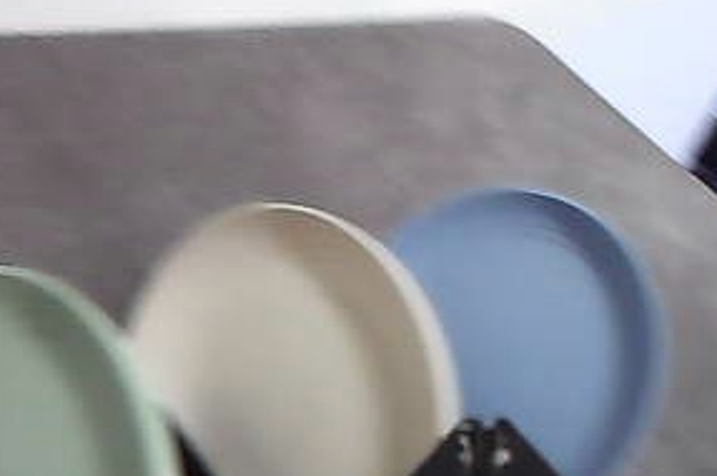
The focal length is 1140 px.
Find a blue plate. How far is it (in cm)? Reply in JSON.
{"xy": [545, 301], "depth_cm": 64.6}
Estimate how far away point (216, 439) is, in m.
0.56
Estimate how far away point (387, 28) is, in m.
1.11
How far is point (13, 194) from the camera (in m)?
0.72
